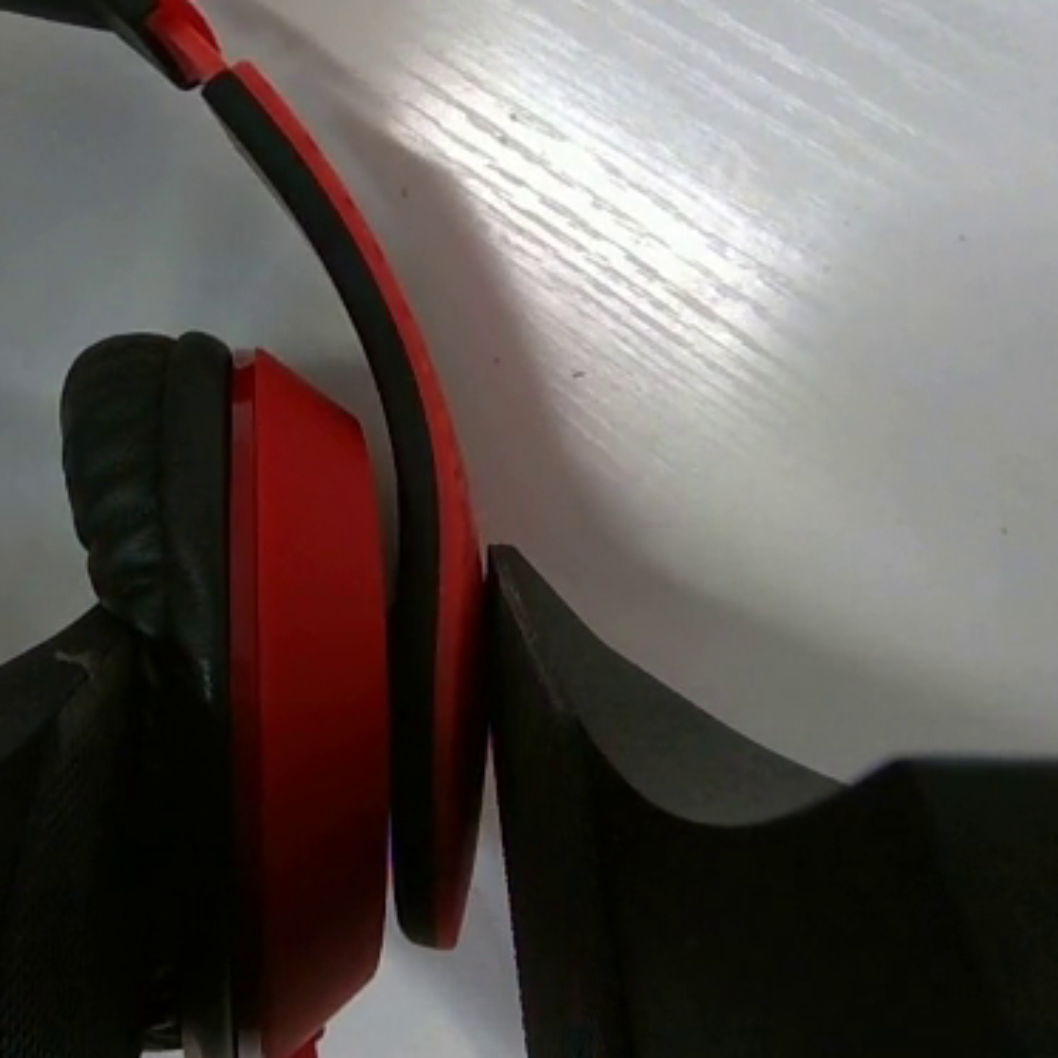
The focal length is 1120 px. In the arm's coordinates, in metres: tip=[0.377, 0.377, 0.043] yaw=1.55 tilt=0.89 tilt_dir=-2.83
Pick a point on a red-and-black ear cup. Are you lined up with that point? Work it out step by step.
Red-and-black ear cup: at (146, 401)
Spot straight below the gripper: (424, 541)
Offset right in the image ≈ -0.009 m
Offset up in the image ≈ 0.023 m
Image right, in the arm's axes = (cos(yaw), sin(yaw)) = (cos(1.55), sin(1.55)) = (0.021, 1.000)
Image up, in the arm's axes = (-sin(yaw), cos(yaw)) = (-1.000, 0.021)
Move = offset right × image right + offset up × image up = -0.009 × (0.021, 1.000) + 0.023 × (-1.000, 0.021) = (-0.023, -0.009) m
Goal = tip + move = (0.377, 0.377) + (-0.023, -0.009) = (0.354, 0.368) m
Distance to move = √((-0.023)² + (-0.009)²) = 0.025 m
Lined up (within 0.02 m)? 0.025 ≥ 0.02, so no
